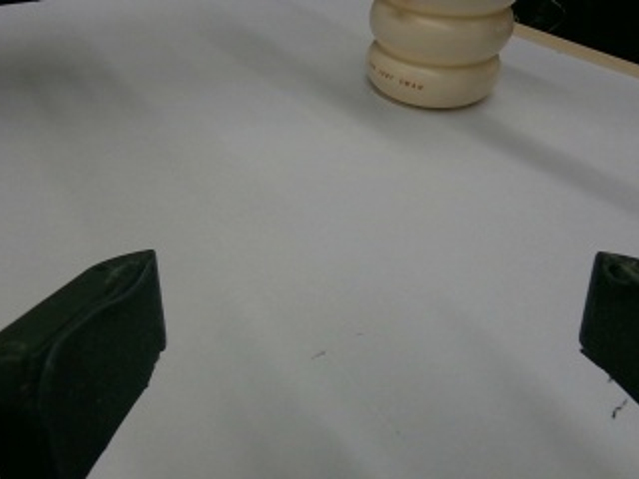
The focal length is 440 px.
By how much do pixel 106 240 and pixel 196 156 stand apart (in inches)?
3.23

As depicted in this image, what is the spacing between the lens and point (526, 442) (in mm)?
148

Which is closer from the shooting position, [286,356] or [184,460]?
[184,460]

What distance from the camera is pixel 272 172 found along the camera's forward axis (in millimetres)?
265

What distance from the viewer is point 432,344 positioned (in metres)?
0.18

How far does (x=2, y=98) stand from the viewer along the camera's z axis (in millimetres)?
337

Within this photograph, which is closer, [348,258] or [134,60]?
[348,258]

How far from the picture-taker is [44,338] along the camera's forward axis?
2.24 inches

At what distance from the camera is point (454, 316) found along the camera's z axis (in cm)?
18.7

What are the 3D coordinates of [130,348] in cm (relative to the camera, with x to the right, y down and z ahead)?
(-3.2, 1.9, 7.5)

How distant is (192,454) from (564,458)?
0.414ft

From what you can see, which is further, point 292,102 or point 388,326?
point 292,102

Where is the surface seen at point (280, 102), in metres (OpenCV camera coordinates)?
(-0.029, -0.104, 0.329)

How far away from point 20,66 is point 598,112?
0.47 m

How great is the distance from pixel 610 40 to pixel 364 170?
1.73m

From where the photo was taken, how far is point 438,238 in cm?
22.2

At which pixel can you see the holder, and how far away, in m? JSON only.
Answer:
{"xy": [436, 52], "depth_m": 0.284}

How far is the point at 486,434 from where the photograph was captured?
5.91 inches
